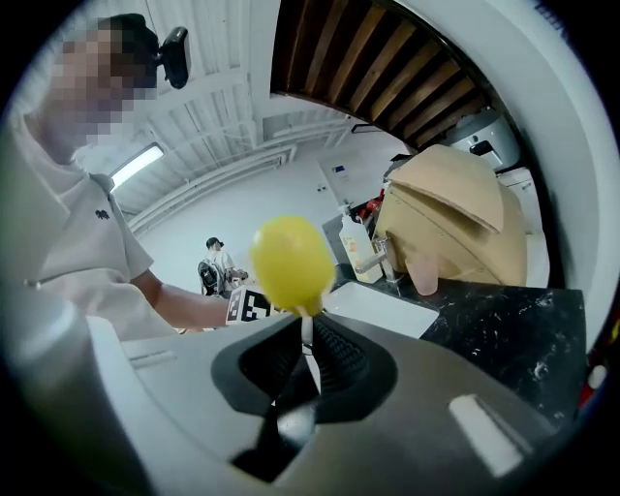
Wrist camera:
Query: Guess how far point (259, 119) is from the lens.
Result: Roughly 1455mm from the viewpoint.
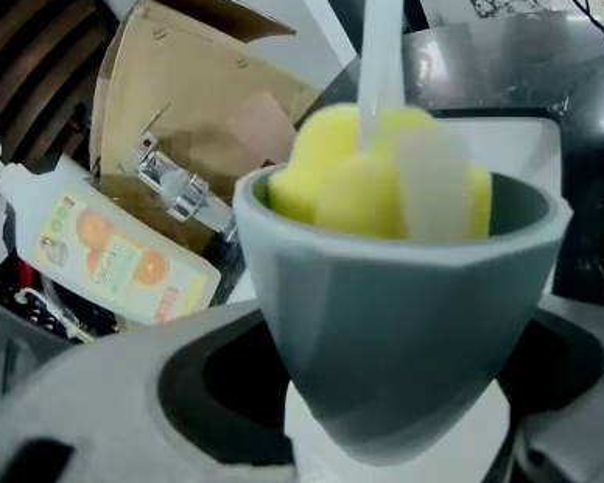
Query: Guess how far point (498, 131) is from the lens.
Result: Roughly 149mm from the viewpoint.
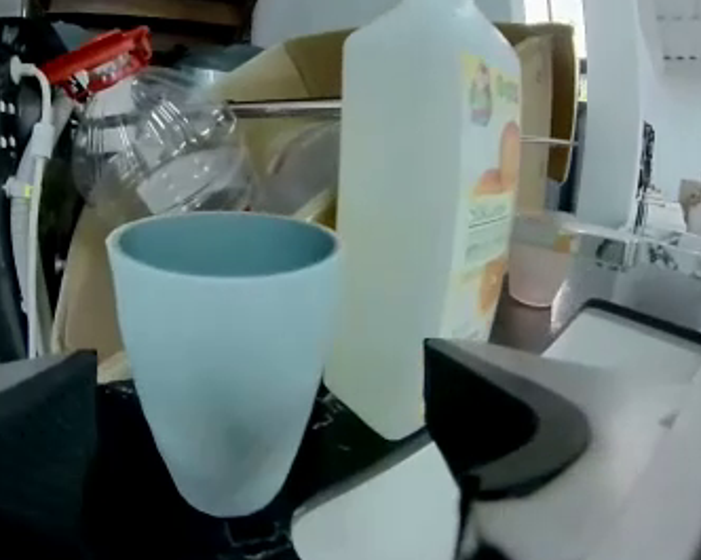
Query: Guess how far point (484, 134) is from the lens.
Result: Roughly 139mm from the viewpoint.
